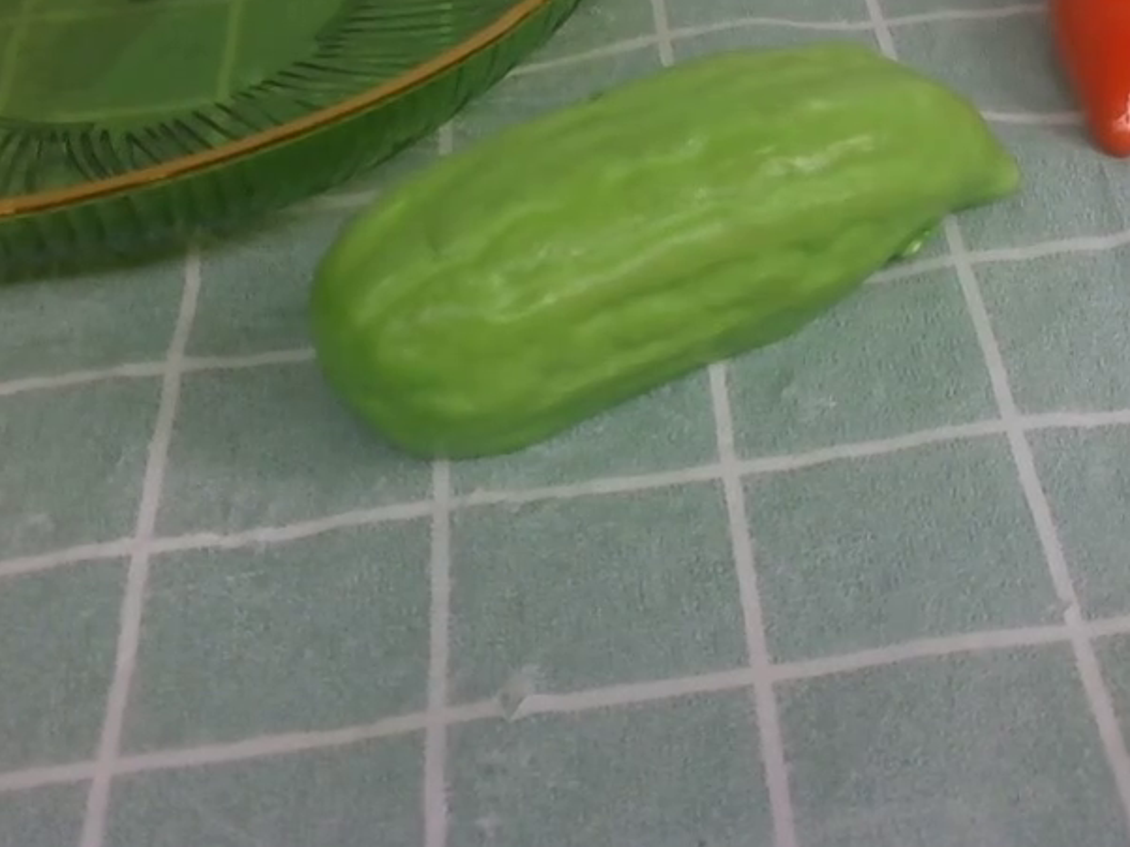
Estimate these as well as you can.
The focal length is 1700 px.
> how long is the cucumber
Tell me briefly.
Maybe 117 mm.
